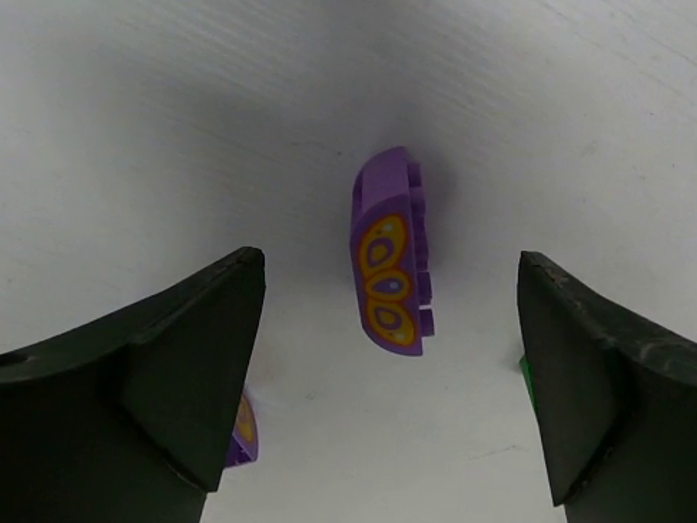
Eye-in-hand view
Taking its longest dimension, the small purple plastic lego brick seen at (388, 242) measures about 6.6 centimeters.
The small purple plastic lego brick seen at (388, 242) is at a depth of 16.5 centimeters.
